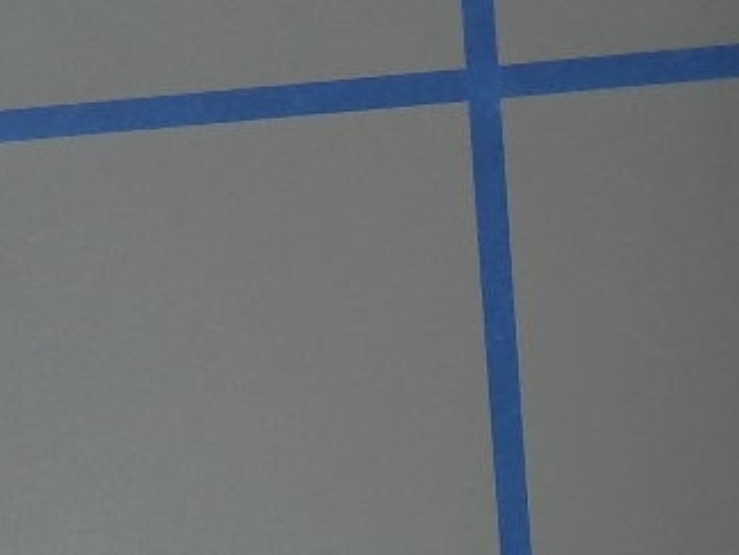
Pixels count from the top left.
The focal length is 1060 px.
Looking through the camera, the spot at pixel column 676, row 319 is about 32.8 centimetres away.
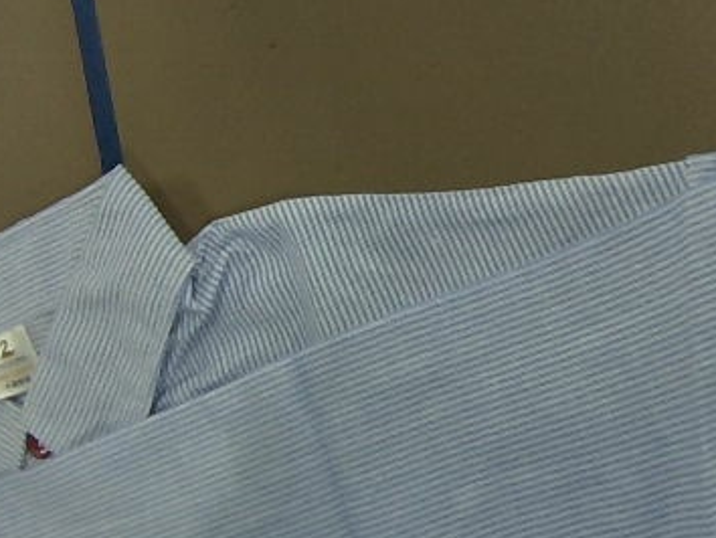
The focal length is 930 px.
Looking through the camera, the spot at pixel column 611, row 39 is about 29.3 centimetres away.
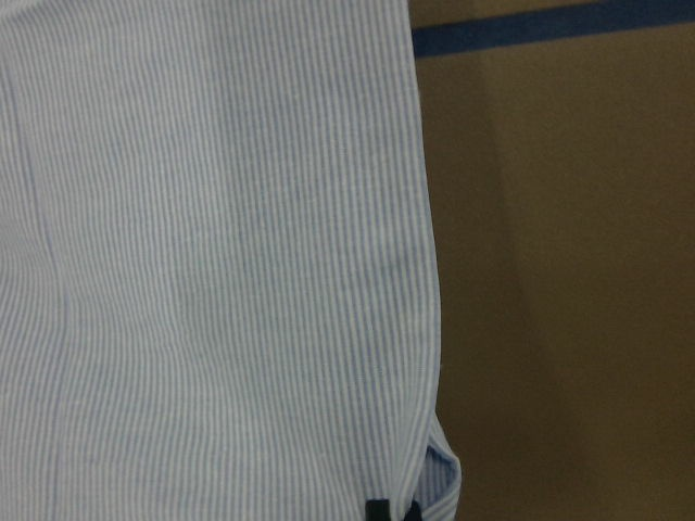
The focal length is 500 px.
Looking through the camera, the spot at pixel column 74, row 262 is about 20.5 centimetres away.
